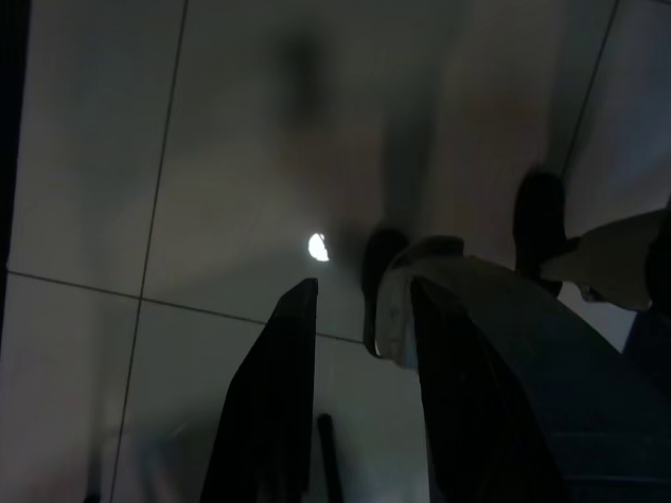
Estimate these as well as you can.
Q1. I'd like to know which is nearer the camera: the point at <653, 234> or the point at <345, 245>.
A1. the point at <653, 234>

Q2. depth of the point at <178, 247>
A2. 60.4 centimetres

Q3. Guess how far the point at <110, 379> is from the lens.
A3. 63.3 centimetres

